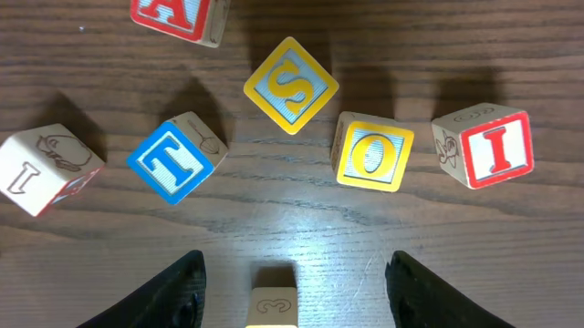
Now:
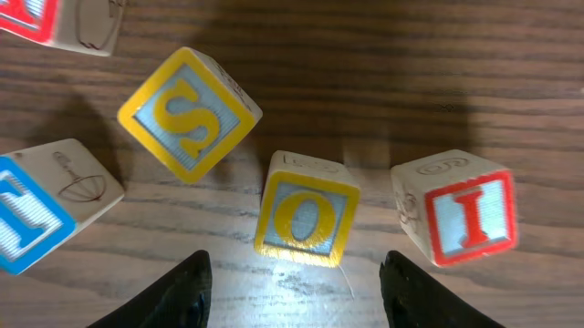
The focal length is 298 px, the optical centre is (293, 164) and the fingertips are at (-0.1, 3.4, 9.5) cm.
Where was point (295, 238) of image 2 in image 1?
[366, 171]
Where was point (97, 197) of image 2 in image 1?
[216, 151]
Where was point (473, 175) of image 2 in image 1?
[498, 117]
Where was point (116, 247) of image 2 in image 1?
[220, 193]
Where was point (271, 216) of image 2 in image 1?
[349, 155]
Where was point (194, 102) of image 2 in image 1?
[296, 75]
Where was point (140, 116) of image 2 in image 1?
[259, 87]
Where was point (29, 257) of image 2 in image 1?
[182, 192]
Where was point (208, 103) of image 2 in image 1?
[305, 75]
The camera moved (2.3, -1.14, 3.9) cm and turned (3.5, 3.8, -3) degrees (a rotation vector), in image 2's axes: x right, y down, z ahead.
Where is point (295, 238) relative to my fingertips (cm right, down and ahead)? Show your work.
Match in image 1: (366, 171)
Lens distortion: small
With the camera's turn undone = (366, 171) rotated by (-3.5, -3.8, 3) degrees = (345, 192)
Parallax in x = 345 - 295 = 50 px
Pixels from centre = 345 - 293 = 52 px
Depth = (focal length * move right - pixels from centre * move ahead) / parallax = (298 * 2.3 - 52 * 3.9) / 50 = (685.4 - 202.8) / 50 = 482.6 / 50 = 9.7 cm
Right of the camera = (x - centre x) * depth / focal length = (295 - 293) * 9.7 / 298 = 0.1 cm
Down from the camera = (y - centre y) * depth / focal length = (238 - 164) * 9.7 / 298 = 2.4 cm
Offset = (right, down, depth) - fingertips = (0.1, 2.4, 9.7) - (-0.1, 3.4, 9.5) = (0.2, -1.0, 0.2) cm
If I closed now, would that point be between the fingertips? maybe
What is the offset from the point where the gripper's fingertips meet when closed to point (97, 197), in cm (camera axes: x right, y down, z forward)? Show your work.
Match in image 1: (216, 151)
Lens distortion: small
With the camera's turn undone = (216, 151) rotated by (-3.5, -3.8, 3) degrees = (195, 165)
Parallax in x = 195 - 97 = 98 px
Pixels from centre = 195 - 293 = -98 px
Depth = (focal length * move right - pixels from centre * move ahead) / parallax = (298 * 2.3 - (-98) * 3.9) / 98 = (685.4 - (-382.2)) / 98 = 1067.6 / 98 = 10.9 cm
Right of the camera = (x - centre x) * depth / focal length = (97 - 293) * 10.9 / 298 = -7.2 cm
Down from the camera = (y - centre y) * depth / focal length = (197 - 164) * 10.9 / 298 = 1.2 cm
Offset = (right, down, depth) - fingertips = (-7.2, 1.2, 10.9) - (-0.1, 3.4, 9.5) = (-7.1, -2.2, 1.4) cm
If I closed now, would that point be between the fingertips? no
